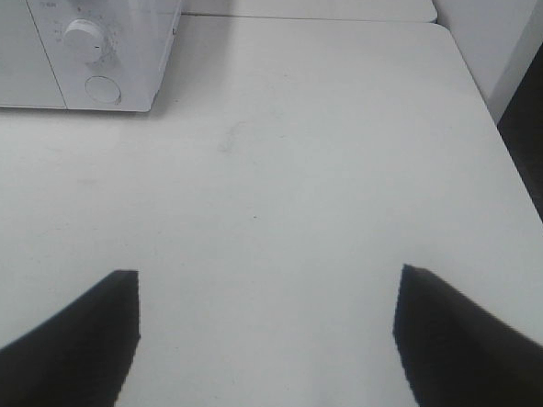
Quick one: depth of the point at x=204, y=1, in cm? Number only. 71.3
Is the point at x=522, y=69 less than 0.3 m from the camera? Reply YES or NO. NO
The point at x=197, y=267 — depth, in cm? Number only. 41.3
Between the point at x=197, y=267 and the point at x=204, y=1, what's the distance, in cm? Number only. 48.3
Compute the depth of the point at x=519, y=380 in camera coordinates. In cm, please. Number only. 7.1
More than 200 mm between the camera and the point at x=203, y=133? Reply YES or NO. YES
